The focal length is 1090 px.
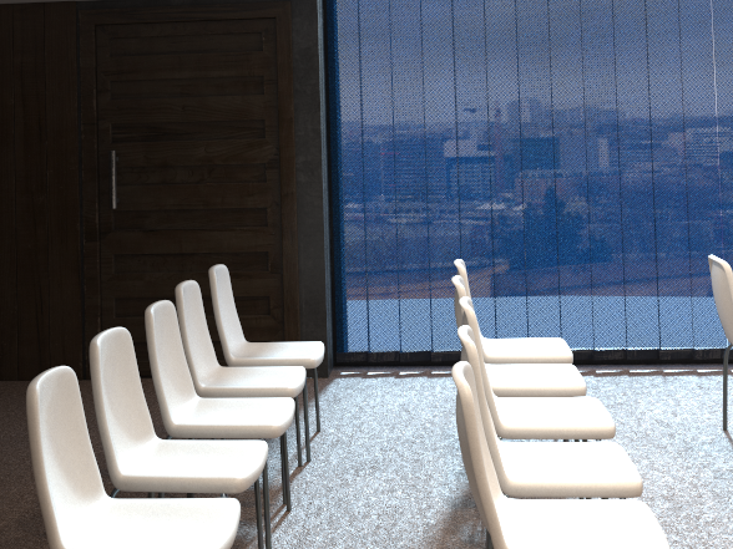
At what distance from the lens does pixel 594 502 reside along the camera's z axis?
3.34 metres

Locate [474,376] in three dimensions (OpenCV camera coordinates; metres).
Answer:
(0.33, 0.31, 3.52)

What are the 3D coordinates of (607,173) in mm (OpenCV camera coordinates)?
(1543, -648, 7038)

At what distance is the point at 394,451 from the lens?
5.54 meters

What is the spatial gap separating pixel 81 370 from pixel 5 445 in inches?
56.3

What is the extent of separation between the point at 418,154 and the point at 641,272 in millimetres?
1592

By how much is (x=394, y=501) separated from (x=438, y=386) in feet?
6.66

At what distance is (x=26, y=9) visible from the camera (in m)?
6.92

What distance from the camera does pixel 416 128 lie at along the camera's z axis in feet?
23.3

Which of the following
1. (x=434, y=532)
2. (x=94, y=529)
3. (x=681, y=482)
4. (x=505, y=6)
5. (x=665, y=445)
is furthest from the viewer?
(x=505, y=6)

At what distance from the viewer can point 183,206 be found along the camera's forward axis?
7053mm

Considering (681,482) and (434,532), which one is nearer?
(434,532)

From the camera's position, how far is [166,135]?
702 cm

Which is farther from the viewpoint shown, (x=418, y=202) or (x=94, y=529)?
(x=418, y=202)

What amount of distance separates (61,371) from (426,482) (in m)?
2.21

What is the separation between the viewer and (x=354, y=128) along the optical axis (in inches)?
280

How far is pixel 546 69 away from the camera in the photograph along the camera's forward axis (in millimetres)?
6980

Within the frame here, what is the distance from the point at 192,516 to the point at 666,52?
4.80 meters

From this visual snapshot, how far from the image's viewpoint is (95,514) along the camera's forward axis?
3.34m

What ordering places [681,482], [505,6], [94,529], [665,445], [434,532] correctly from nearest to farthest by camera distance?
[94,529]
[434,532]
[681,482]
[665,445]
[505,6]

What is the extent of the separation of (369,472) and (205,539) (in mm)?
2153

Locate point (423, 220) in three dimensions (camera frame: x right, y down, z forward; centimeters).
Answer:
(37, -35, 718)
